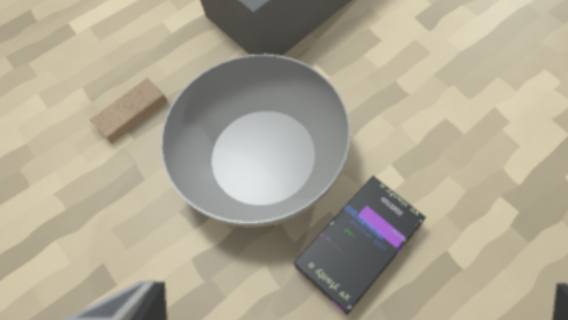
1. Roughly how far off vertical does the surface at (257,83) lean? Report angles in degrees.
36
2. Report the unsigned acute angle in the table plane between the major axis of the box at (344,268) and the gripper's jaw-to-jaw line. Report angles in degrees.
48
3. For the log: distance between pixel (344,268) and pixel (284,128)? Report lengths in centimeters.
11.9
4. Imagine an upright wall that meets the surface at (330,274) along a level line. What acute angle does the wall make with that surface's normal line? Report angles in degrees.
0
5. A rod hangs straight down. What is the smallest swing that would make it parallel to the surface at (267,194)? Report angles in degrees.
90
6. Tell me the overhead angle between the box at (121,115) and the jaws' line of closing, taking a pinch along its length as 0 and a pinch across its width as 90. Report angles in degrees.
45
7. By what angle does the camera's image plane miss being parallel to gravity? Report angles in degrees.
65
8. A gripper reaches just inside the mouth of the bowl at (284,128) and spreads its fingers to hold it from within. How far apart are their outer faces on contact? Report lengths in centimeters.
12.6
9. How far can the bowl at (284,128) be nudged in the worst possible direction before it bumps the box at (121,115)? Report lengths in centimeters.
3.6
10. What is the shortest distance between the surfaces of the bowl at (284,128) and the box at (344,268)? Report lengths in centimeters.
1.6
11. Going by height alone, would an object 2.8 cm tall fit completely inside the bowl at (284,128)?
yes
